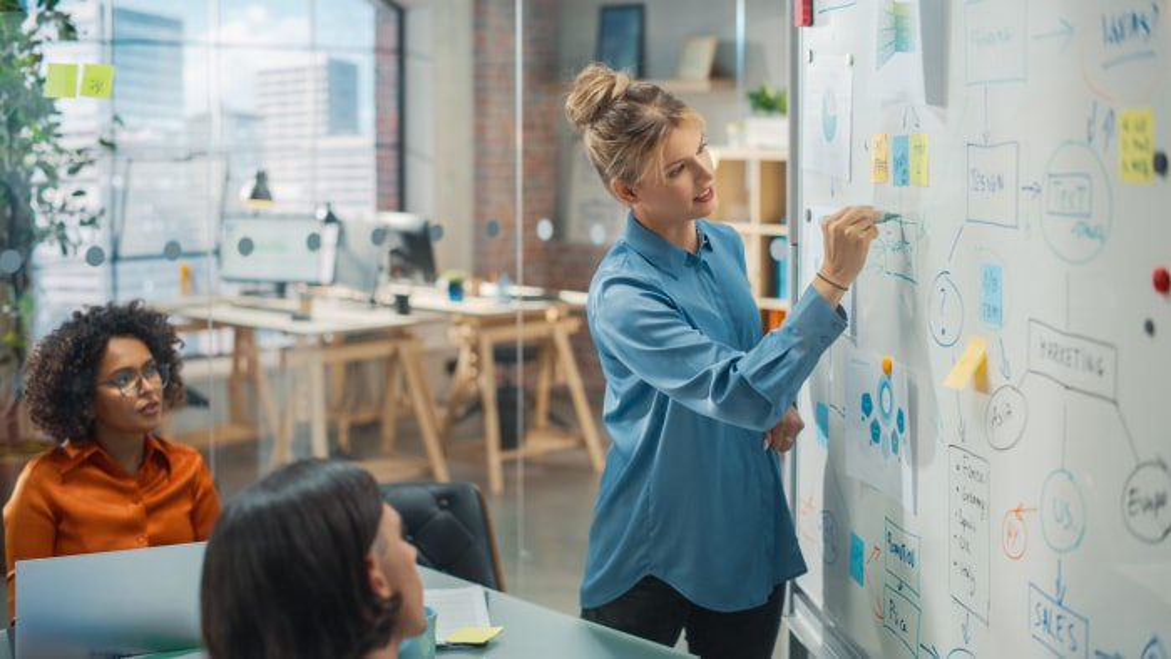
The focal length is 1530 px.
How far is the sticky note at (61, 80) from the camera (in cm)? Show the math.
Edges: (61, 63), (61, 98)
True size ≈ 9.7 cm
Size in the image = 98 - 63 = 35 px
Distance from the camera = focal length · true size / size in the image = 1530 · 9.7 / 35 = 424.0 cm
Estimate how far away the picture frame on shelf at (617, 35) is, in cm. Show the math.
Edges: (633, 3), (631, 76)
True size ≈ 25.6 cm
Size in the image = √((633 - 631)² + (76 - 3)²) = 73 px
Distance from the camera = focal length · true size / size in the image = 1530 · 25.6 / 73 = 536.5 cm
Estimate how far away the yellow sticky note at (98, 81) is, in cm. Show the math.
Edges: (96, 63), (96, 98)
True size ≈ 9.7 cm
Size in the image = 98 - 63 = 35 px
Distance from the camera = focal length · true size / size in the image = 1530 · 9.7 / 35 = 424.0 cm
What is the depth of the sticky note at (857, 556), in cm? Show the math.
Edges: (857, 534), (856, 583)
True size ≈ 8.3 cm
Size in the image = √((857 - 856)² + (583 - 534)²) = 49 px
Distance from the camera = focal length · true size / size in the image = 1530 · 8.3 / 49 = 259.2 cm
